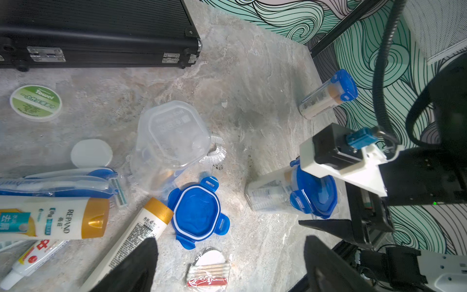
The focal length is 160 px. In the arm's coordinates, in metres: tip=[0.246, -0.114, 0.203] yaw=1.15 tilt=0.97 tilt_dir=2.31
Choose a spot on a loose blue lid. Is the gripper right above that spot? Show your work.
Loose blue lid: at (197, 214)
Where the gripper would land: (165, 229)
Offset right in the image ≈ 0.049 m
Offset up in the image ≈ 0.020 m
Image right, in the arm's axes = (cos(yaw), sin(yaw)) = (cos(1.15), sin(1.15)) = (0.408, 0.913)
Image up, in the arm's axes = (-sin(yaw), cos(yaw)) = (-0.913, 0.408)
Move = offset right × image right + offset up × image up = 0.049 × (0.408, 0.913) + 0.020 × (-0.913, 0.408) = (0.002, 0.053) m
Target = tip + move = (0.246, -0.114) + (0.002, 0.053) = (0.248, -0.061) m
Distance to move = √(0.002² + 0.053²) = 0.053 m
Lined up (within 0.02 m)? 0.053 ≥ 0.02, so no
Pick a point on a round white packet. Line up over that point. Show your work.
Round white packet: at (91, 152)
Where the gripper would land: (165, 229)
Offset right in the image ≈ -0.115 m
Offset up in the image ≈ 0.096 m
Image right, in the arm's axes = (cos(yaw), sin(yaw)) = (cos(1.15), sin(1.15)) = (0.408, 0.913)
Image up, in the arm's axes = (-sin(yaw), cos(yaw)) = (-0.913, 0.408)
Move = offset right × image right + offset up × image up = -0.115 × (0.408, 0.913) + 0.096 × (-0.913, 0.408) = (-0.135, -0.066) m
Target = tip + move = (0.246, -0.114) + (-0.135, -0.066) = (0.111, -0.180) m
Distance to move = √((-0.135)² + (-0.066)²) = 0.150 m
Lined up before moving (within 0.02 m)? 0.150 ≥ 0.02, so no
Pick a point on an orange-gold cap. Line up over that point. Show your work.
Orange-gold cap: at (159, 210)
Where the gripper would land: (165, 229)
Offset right in the image ≈ -0.015 m
Offset up in the image ≈ 0.025 m
Image right, in the arm's axes = (cos(yaw), sin(yaw)) = (cos(1.15), sin(1.15)) = (0.408, 0.913)
Image up, in the arm's axes = (-sin(yaw), cos(yaw)) = (-0.913, 0.408)
Move = offset right × image right + offset up × image up = -0.015 × (0.408, 0.913) + 0.025 × (-0.913, 0.408) = (-0.029, -0.003) m
Target = tip + move = (0.246, -0.114) + (-0.029, -0.003) = (0.217, -0.117) m
Distance to move = √((-0.029)² + (-0.003)²) = 0.029 m
Lined up before moving (within 0.02 m)? 0.029 ≥ 0.02, so no
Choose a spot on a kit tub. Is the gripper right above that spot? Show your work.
Kit tub: at (270, 192)
Where the gripper would land: (165, 229)
Offset right in the image ≈ 0.156 m
Offset up in the image ≈ 0.053 m
Image right, in the arm's axes = (cos(yaw), sin(yaw)) = (cos(1.15), sin(1.15)) = (0.408, 0.913)
Image up, in the arm's axes = (-sin(yaw), cos(yaw)) = (-0.913, 0.408)
Move = offset right × image right + offset up × image up = 0.156 × (0.408, 0.913) + 0.053 × (-0.913, 0.408) = (0.015, 0.164) m
Target = tip + move = (0.246, -0.114) + (0.015, 0.164) = (0.261, 0.050) m
Distance to move = √(0.015² + 0.164²) = 0.165 m
Lined up (within 0.02 m)? 0.165 ≥ 0.02, so no
